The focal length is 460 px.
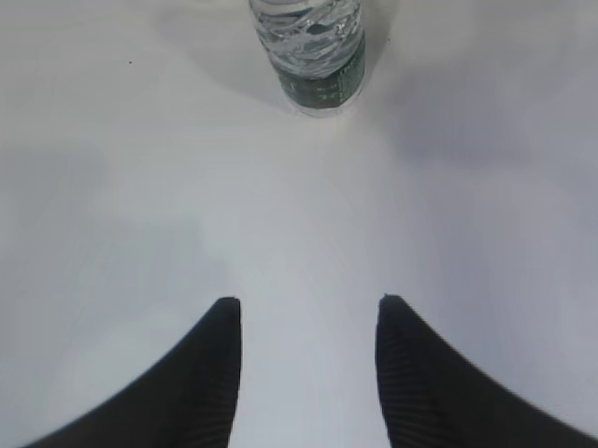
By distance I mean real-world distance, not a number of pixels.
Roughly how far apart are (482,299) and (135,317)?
24.6 cm

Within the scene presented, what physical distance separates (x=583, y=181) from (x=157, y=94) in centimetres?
31.2

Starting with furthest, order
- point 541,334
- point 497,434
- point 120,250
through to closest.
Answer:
point 120,250, point 541,334, point 497,434

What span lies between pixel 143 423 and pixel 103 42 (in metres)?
0.376

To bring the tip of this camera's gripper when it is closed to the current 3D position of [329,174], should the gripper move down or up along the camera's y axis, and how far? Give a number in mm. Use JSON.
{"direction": "up", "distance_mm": 57}

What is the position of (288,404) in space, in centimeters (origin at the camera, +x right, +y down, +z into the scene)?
(-0.8, 13.4, 31.5)

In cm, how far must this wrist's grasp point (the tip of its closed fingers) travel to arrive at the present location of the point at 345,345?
20.6

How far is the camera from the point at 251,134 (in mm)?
346

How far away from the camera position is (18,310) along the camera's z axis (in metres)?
0.356

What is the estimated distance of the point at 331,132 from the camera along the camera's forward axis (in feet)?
1.104

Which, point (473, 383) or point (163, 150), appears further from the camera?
point (163, 150)

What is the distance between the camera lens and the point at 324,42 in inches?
9.06

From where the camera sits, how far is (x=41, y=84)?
1.244 feet

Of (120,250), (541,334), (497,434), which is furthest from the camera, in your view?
(120,250)

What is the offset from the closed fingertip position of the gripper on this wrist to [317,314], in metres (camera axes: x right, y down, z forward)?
(0.010, 0.042, 0.200)

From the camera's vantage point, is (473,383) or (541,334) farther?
(541,334)

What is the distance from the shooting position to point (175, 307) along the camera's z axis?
0.337 metres

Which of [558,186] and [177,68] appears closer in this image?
[558,186]

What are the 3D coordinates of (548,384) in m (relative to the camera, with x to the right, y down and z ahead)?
(0.156, 0.110, 0.292)

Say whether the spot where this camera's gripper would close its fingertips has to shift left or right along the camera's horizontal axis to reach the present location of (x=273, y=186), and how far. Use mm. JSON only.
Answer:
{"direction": "left", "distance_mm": 22}

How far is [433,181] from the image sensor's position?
32.0cm

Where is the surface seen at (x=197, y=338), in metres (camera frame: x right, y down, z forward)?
(-0.021, 0.026, 0.094)

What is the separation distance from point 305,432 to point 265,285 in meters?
0.101

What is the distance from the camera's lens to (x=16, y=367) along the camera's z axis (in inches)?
13.80

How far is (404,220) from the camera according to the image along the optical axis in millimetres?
319

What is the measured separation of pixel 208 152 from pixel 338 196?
0.343 ft

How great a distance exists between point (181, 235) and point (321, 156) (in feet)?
0.393
